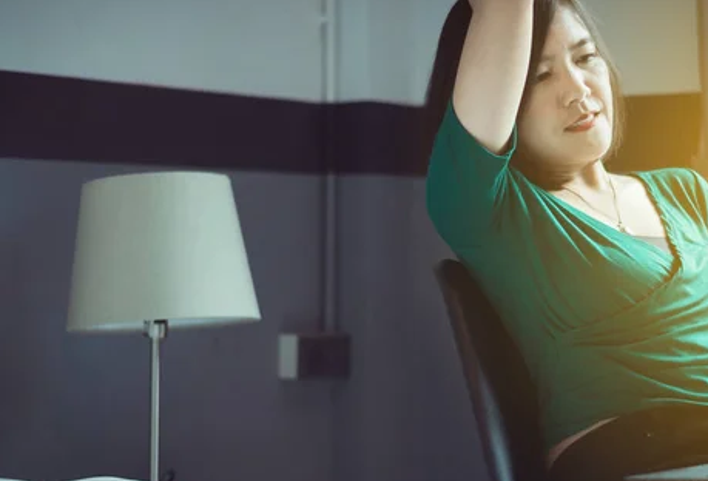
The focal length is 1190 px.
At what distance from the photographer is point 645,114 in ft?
7.71

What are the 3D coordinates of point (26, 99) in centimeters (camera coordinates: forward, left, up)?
(258, 71, 30)

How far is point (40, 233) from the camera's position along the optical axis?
2.59m

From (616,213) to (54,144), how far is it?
1.22m

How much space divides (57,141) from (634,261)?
4.16ft

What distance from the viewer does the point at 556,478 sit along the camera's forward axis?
2170 mm

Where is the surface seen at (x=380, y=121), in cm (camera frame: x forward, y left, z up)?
(295, -6, 29)

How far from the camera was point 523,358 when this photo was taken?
7.33 feet

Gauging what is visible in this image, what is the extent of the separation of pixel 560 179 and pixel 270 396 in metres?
0.99

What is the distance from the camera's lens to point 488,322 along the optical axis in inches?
85.0

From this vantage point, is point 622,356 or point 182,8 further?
point 182,8

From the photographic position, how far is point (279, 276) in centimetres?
294

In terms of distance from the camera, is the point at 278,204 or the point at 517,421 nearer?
the point at 517,421

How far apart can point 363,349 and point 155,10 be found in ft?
3.13

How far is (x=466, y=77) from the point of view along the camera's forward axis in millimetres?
2328

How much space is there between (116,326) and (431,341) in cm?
78

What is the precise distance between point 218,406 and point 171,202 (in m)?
0.67

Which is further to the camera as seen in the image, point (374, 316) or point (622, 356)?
point (374, 316)

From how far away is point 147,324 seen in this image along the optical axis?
244cm

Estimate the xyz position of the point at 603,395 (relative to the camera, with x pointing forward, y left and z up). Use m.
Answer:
(2.18, -0.46, -0.28)

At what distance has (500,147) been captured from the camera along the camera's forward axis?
2.25m
